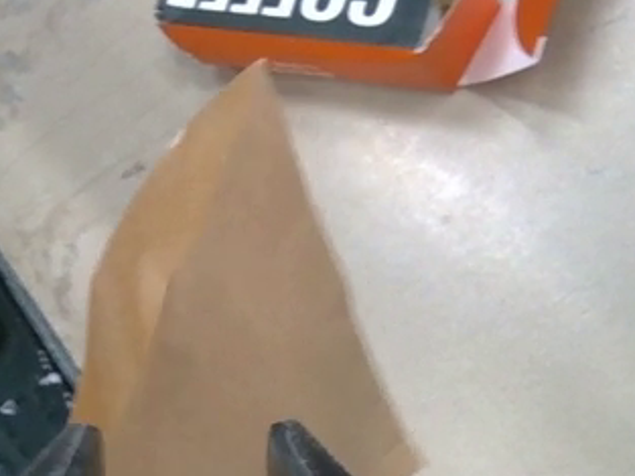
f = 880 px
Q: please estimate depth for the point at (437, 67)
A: Depth: 37.4 cm.
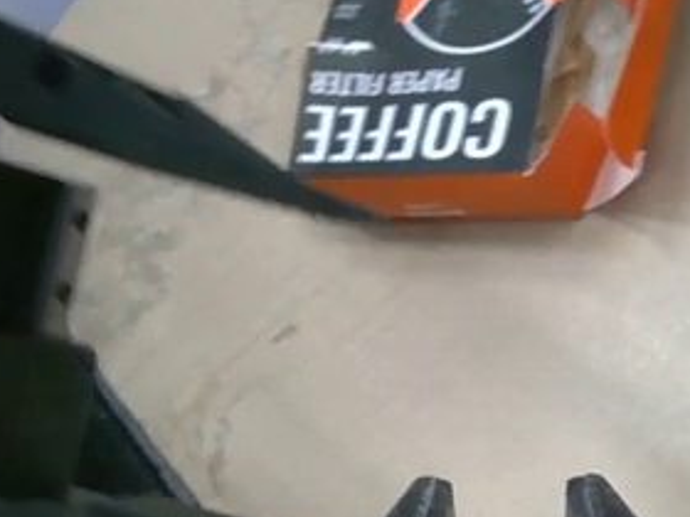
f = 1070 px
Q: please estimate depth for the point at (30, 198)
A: Depth: 28.2 cm.
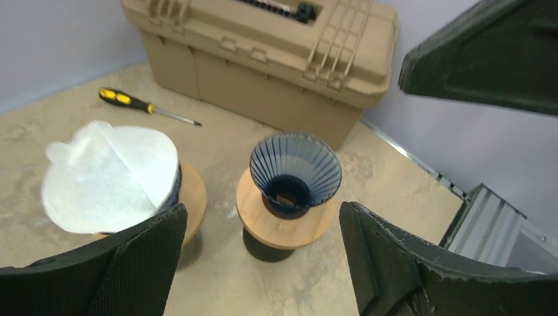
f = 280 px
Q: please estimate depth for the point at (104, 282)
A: Depth: 7.4 cm.
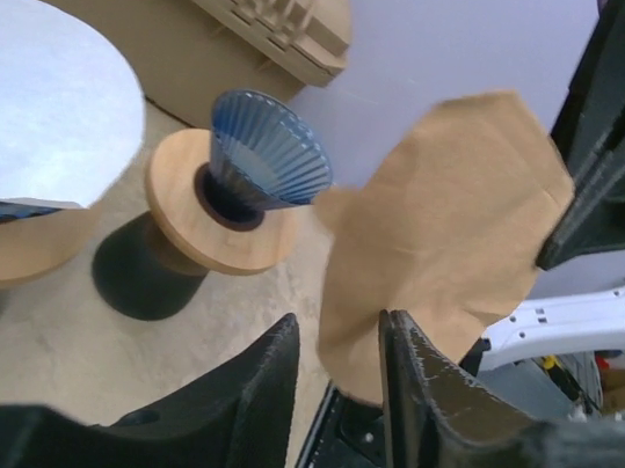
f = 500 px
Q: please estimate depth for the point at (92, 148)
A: Depth: 22.5 cm.
